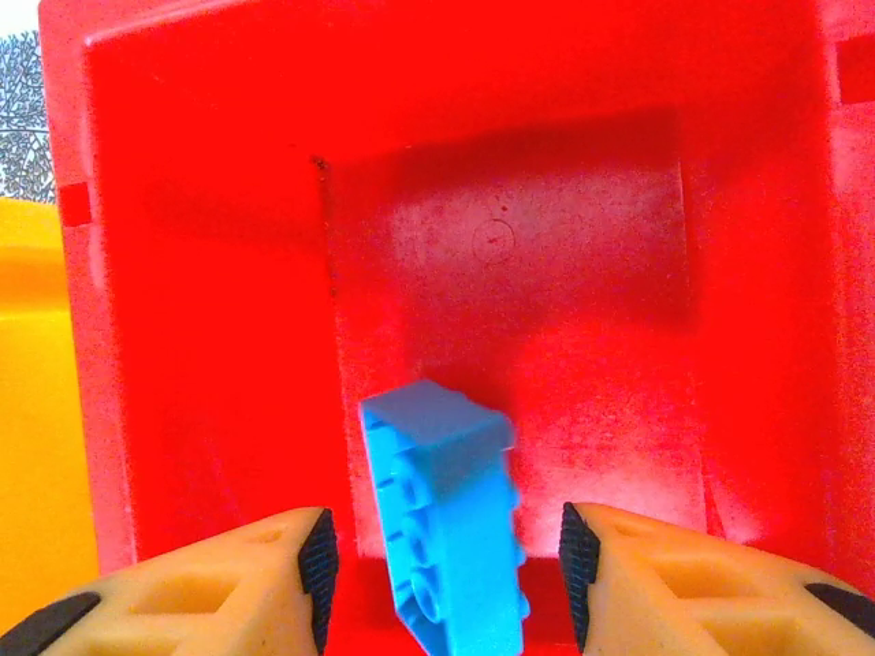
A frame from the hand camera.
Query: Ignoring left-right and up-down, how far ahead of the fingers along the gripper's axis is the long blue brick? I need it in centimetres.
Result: 1.2
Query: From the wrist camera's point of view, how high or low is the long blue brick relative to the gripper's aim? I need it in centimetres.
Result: down 1.7
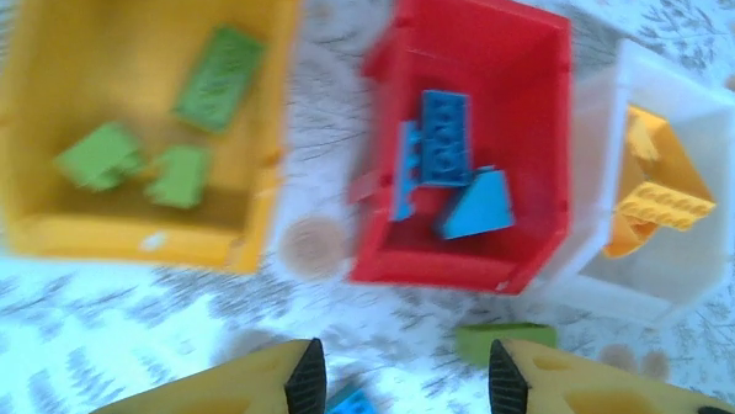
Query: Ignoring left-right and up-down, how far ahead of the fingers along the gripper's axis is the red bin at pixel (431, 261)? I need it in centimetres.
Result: 17.5
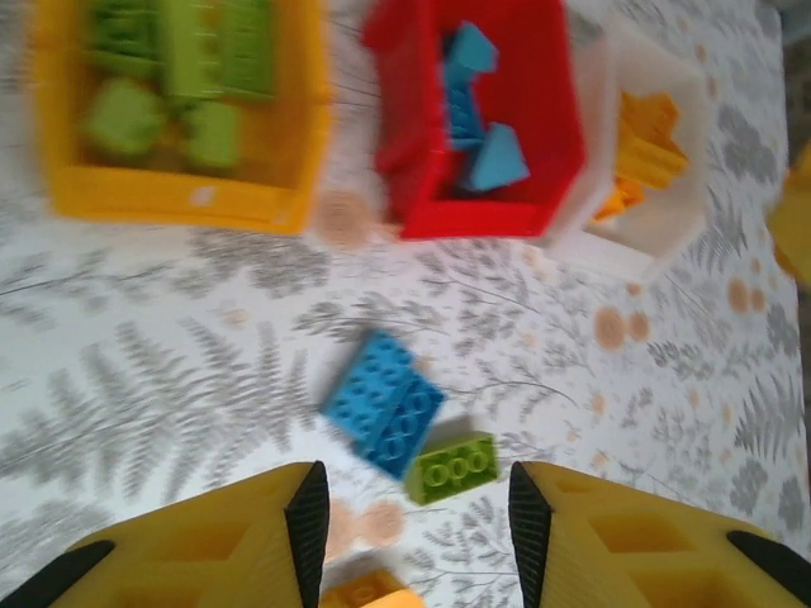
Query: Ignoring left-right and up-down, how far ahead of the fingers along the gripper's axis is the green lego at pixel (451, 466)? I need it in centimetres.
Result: 17.3
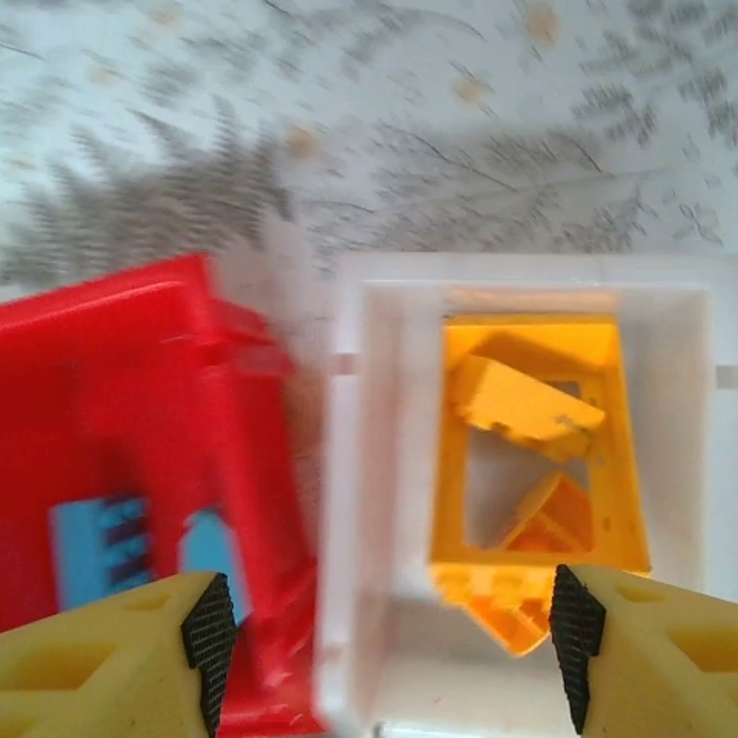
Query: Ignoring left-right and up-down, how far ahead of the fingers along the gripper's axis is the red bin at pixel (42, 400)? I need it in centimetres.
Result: 16.4
